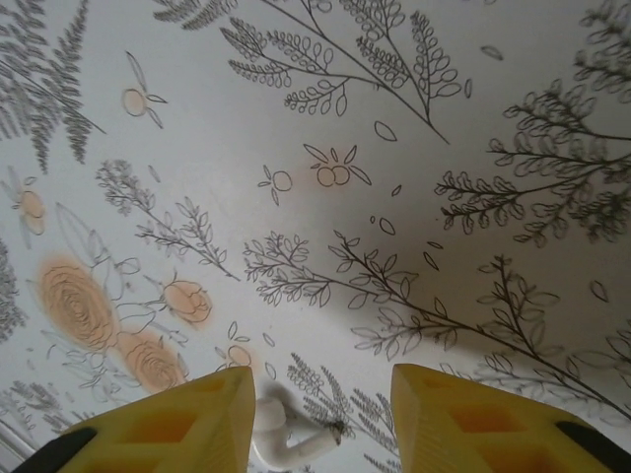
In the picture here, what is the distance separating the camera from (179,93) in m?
0.108

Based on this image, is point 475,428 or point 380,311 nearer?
point 475,428

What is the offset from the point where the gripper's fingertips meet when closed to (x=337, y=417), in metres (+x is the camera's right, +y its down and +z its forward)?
(0.005, 0.024, 0.032)

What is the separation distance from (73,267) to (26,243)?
2.5 centimetres

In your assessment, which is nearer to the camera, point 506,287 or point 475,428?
point 475,428

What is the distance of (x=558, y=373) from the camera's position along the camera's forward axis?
0.096 meters

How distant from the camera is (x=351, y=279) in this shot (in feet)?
0.354

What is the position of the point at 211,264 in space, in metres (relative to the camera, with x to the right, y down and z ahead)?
(-0.034, 0.009, 0.123)

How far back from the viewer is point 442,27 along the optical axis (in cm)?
8.1

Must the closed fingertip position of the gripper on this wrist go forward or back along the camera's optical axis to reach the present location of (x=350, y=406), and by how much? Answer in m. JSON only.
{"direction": "forward", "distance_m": 0.029}

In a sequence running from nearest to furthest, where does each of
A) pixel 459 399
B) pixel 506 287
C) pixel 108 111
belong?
pixel 459 399 → pixel 506 287 → pixel 108 111

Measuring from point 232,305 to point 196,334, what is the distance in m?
0.022

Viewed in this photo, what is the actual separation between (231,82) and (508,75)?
0.067 meters

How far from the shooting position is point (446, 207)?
9.3cm

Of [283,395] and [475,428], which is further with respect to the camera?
[283,395]

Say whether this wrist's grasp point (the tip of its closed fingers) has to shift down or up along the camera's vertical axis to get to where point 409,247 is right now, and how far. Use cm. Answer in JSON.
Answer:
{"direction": "up", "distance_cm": 3.3}

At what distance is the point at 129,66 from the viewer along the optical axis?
111 mm

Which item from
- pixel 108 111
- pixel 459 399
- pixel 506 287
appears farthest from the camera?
pixel 108 111

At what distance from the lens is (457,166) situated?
0.089 metres

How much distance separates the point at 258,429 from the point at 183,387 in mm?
56

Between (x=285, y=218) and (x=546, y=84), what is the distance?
69mm

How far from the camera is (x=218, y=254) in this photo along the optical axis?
0.121 meters

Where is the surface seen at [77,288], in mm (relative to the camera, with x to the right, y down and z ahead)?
(-95, 21, 151)

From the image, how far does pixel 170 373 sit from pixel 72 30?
121 millimetres

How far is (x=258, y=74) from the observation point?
9.8 centimetres

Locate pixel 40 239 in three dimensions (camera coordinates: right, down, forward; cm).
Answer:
(-10.9, 0.1, 14.9)

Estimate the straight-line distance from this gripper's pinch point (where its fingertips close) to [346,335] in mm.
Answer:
23
